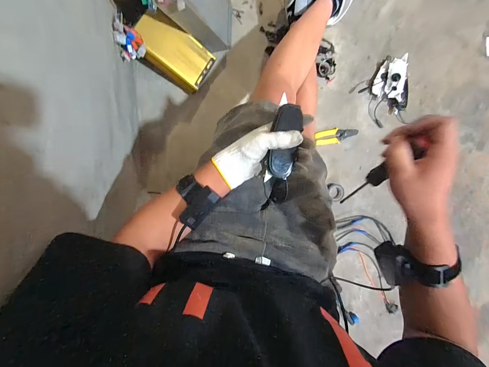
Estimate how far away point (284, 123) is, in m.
0.419
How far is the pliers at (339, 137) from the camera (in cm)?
84.7
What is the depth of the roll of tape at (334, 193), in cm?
85.8
